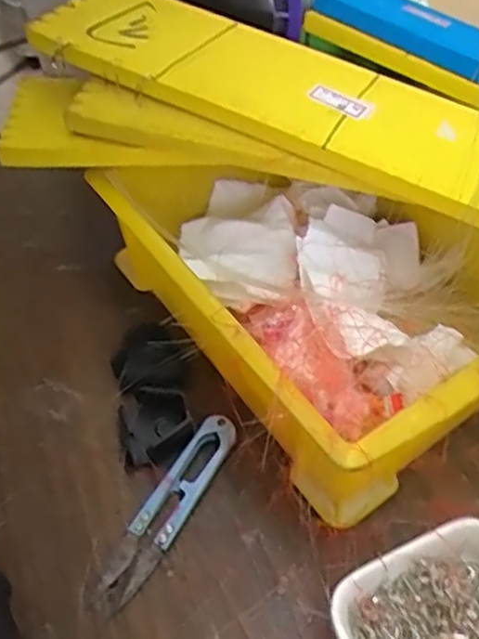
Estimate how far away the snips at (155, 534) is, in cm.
31.2
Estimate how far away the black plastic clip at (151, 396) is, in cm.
34.5
